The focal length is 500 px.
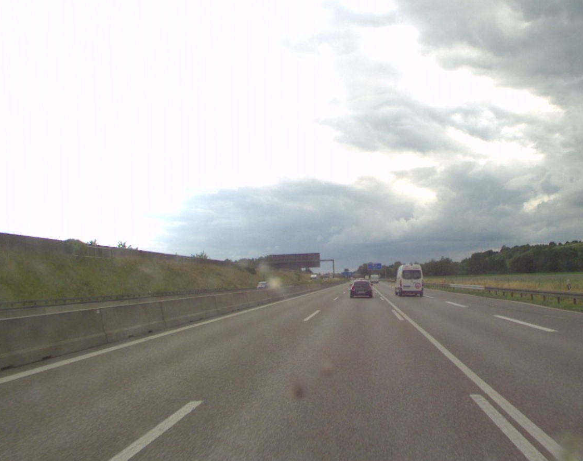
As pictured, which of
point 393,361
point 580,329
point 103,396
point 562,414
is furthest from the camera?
point 580,329

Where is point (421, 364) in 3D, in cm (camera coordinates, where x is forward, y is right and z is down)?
(864, 237, 237)

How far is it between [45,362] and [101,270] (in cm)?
6448

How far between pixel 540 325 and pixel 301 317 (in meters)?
9.52

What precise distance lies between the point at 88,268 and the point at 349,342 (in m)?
63.5

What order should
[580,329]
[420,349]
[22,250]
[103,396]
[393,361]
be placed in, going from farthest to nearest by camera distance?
[22,250], [580,329], [420,349], [393,361], [103,396]

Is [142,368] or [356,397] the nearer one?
[356,397]

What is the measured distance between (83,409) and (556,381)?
6.48 m

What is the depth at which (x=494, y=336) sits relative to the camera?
12.6 m

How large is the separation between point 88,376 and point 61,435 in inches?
147

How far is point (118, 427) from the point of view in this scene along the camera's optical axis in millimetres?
5624

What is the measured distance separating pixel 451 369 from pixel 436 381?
3.66ft

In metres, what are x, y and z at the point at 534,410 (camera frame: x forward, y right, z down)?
(5.40, 2.85, 2.07)

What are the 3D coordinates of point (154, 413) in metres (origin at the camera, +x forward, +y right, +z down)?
(5.99, -1.56, 2.13)

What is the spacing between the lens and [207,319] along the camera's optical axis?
69.4 feet

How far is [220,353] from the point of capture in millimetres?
11073

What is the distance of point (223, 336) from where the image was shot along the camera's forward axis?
14.6m

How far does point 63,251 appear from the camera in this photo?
69.5 m

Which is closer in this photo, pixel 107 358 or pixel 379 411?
pixel 379 411

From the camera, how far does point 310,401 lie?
249 inches

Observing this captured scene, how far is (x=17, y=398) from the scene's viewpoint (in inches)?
293

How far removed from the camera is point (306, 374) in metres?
8.20

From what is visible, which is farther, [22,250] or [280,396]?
[22,250]
